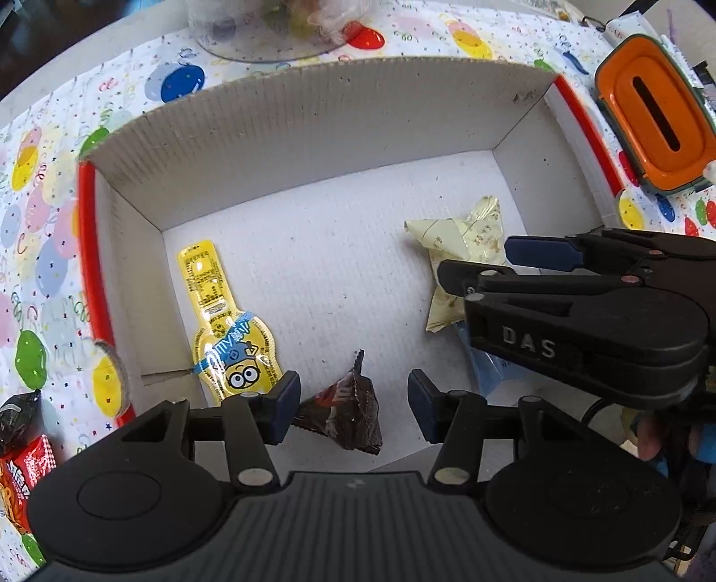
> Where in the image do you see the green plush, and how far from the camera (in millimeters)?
Can't see any green plush
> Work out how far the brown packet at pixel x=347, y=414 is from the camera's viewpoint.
Around 165 mm
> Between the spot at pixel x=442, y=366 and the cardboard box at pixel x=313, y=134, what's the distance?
Around 170 mm
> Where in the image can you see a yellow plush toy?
No yellow plush toy visible
